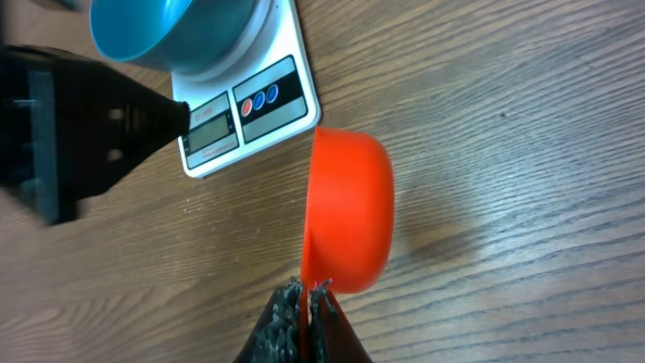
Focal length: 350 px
Q1. Quick one: depth of pixel <455, 166>? Report lengths in cm. Reply in plain English.
A1. 23.7 cm from the camera.

Q2. Range to pixel <285, 30>? Report lengths in cm. Reply in plain English.
A2. It's about 30.0 cm away.

Q3. Pixel <459, 141> or pixel <578, 236>: which one is nearer the camera? Reply in plain English.
A3. Pretty sure it's pixel <578, 236>.

Q4. What's the depth of pixel <495, 172> in this frame? Report lengths in cm. Reply in plain English.
A4. Around 22.5 cm.

Q5. Estimate the camera's range to pixel <88, 296>. Report lengths in cm. Reply in plain English.
A5. I'd estimate 41.5 cm.

Q6. From pixel <495, 172>, how far is pixel <455, 166>? Report lengths in cm. Reply in plain English.
A6. Just about 2.4 cm.

Q7. How far into the scene is pixel <70, 73>, counting from the camera? Report lengths in cm. Reply in plain English.
A7. Maybe 12.9 cm.

